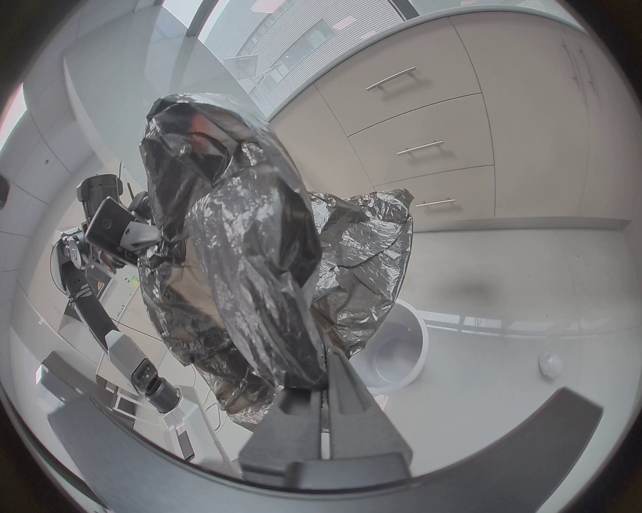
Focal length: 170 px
Which has the larger distance to the camera, the spot at pixel x=450, y=242 or the spot at pixel x=407, y=164? -> the spot at pixel x=450, y=242
Please give distance of the spot at pixel x=433, y=329 from the spot at pixel x=304, y=159. Roughly is fine. -> 84 cm
Between the spot at pixel x=404, y=168 and the spot at pixel x=322, y=166, how far is it? Roughly is fine. -> 34 cm
is the camera less than 90 cm away from the spot at pixel x=304, y=159 -> yep
How far back from the spot at pixel x=433, y=329 is the spot at pixel x=322, y=166 along the optical axis? Roughly is fine. -> 19 cm
Quick one: depth of the spot at pixel x=404, y=168? Roughly is fine. -> 54 cm
